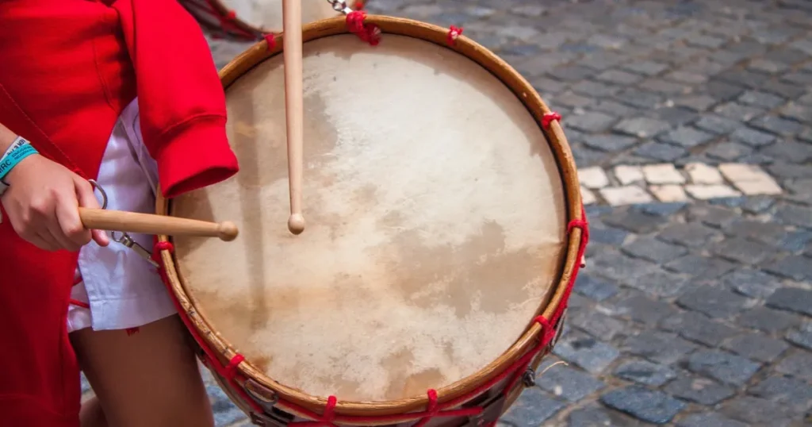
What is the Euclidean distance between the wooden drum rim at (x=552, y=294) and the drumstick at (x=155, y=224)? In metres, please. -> From the wooden drum rim at (x=552, y=294) to the drumstick at (x=155, y=224) it is 0.426 m.
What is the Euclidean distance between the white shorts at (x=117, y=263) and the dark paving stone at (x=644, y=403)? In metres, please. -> From the white shorts at (x=117, y=263) to the dark paving stone at (x=644, y=403) it is 0.930 m.
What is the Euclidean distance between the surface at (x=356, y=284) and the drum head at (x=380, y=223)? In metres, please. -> From the surface at (x=356, y=284) to the drum head at (x=380, y=223) it is 0.073 m.
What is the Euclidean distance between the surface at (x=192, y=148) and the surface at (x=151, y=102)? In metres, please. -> From the surface at (x=192, y=148) to the surface at (x=151, y=102) it is 0.057 m.
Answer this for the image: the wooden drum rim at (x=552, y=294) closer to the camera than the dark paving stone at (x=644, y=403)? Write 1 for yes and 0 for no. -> 1
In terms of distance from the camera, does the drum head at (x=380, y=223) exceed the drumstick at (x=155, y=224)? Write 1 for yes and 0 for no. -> 1
